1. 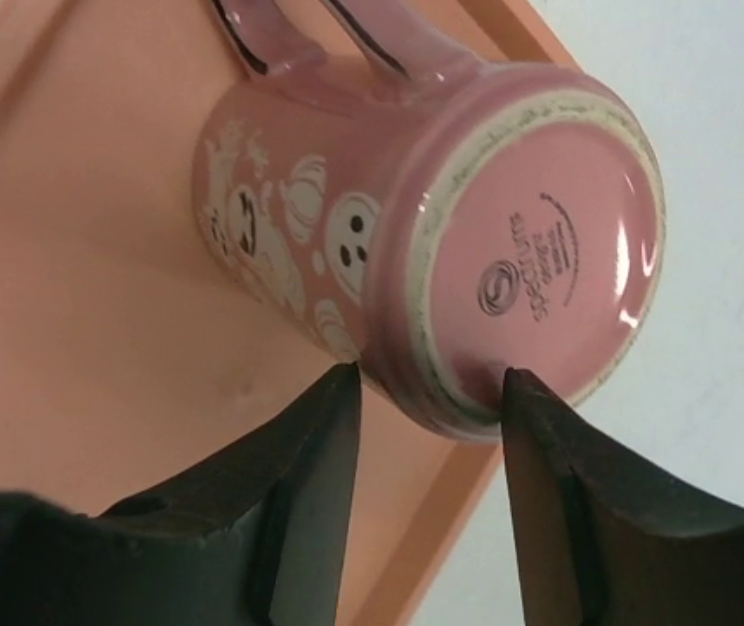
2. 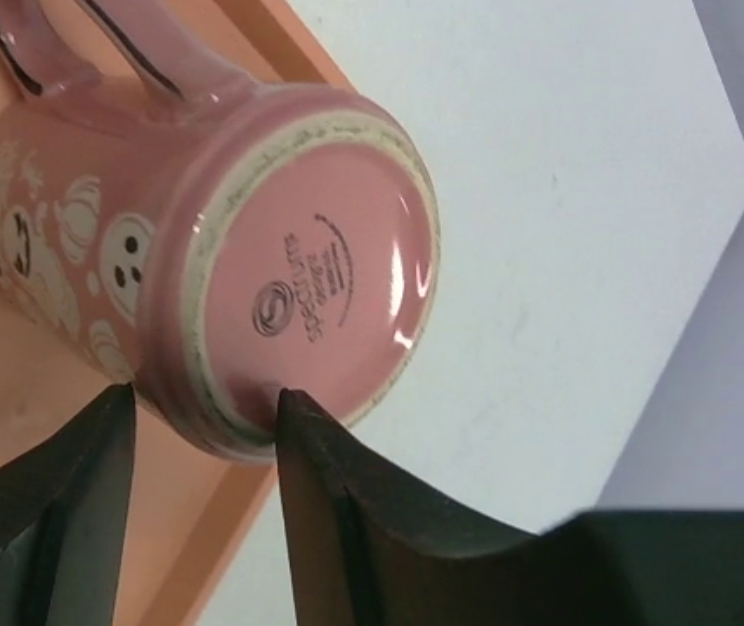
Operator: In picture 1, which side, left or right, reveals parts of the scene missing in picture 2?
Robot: Left
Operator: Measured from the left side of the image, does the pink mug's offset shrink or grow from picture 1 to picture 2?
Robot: Shrink
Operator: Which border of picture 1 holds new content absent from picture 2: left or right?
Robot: Left
